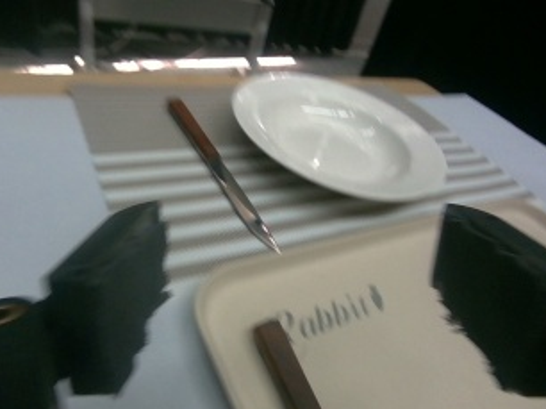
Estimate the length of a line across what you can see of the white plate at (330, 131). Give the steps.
Physical size ≈ 20.8 cm
Opposite edges: (234, 92), (442, 181)
Size in pixels = √((442 - 234)² + (181 - 92)²) = 226 px
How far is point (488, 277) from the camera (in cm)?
7.9
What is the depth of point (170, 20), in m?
1.622
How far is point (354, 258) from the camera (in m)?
0.288
